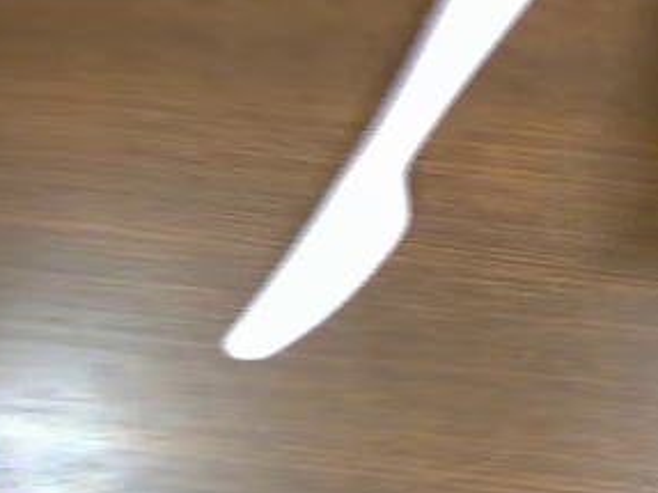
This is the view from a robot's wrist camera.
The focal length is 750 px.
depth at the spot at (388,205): 22.7 cm.
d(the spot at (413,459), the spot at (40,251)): 14.3 cm.
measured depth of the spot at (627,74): 20.5 cm.
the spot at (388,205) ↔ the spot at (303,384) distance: 6.7 cm.
